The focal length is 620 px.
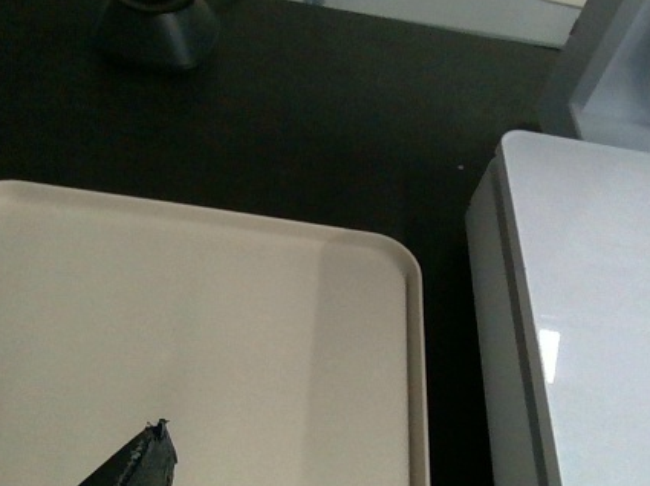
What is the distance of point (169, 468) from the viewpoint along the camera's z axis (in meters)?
0.100

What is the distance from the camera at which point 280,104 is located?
536mm

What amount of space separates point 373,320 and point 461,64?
0.344m

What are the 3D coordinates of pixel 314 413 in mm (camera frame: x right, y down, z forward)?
(-6, 96, 340)

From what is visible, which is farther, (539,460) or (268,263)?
(268,263)

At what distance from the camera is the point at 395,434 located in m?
0.336

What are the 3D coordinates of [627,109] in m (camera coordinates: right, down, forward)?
(0.234, -0.104, 0.471)

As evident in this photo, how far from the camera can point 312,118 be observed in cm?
52.9

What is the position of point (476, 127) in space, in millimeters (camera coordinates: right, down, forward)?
(136, -104, 556)

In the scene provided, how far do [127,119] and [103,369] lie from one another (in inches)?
8.81

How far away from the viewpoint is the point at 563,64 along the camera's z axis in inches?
20.57

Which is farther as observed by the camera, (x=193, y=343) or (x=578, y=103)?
(x=578, y=103)

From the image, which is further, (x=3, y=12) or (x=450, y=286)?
(x=3, y=12)

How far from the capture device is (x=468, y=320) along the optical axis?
400mm

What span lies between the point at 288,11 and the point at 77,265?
37.3cm

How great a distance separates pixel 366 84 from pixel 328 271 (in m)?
0.236

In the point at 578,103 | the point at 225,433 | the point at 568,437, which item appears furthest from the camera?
the point at 578,103

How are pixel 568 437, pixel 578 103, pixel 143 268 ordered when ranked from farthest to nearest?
pixel 578 103
pixel 143 268
pixel 568 437

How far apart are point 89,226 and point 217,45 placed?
0.246 metres

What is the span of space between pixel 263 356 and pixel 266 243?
89mm

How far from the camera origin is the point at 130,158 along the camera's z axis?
1.525ft

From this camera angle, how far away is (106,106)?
500 mm

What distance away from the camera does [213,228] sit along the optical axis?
425 millimetres
